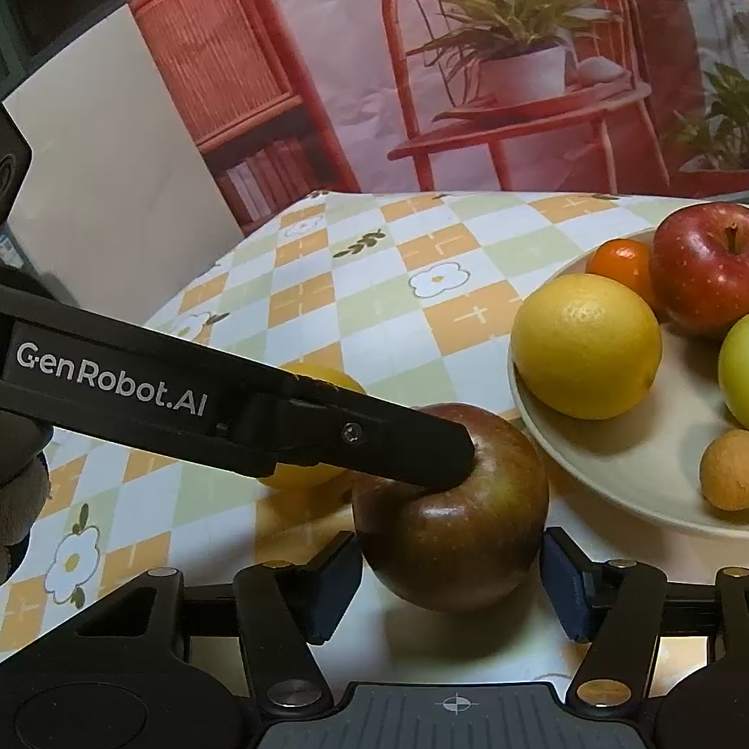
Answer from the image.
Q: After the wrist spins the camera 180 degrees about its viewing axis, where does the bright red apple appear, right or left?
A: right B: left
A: B
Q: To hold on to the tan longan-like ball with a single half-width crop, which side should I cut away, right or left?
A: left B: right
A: A
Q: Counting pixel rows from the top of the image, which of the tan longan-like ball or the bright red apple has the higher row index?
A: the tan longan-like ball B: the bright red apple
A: A
